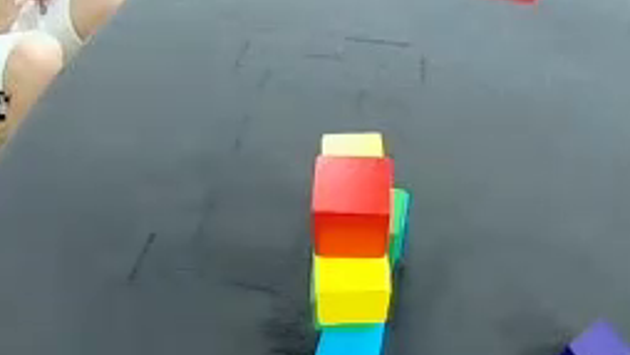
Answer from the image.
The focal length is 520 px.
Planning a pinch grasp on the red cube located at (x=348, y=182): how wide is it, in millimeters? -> 28 mm
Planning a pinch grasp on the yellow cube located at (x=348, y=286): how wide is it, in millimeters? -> 32 mm
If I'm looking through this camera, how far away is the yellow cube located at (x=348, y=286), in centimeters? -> 21.4 cm
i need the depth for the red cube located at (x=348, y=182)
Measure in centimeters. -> 20.7 cm
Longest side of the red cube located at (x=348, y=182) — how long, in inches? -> 1.6 in
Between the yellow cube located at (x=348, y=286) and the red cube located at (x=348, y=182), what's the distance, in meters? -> 0.043 m
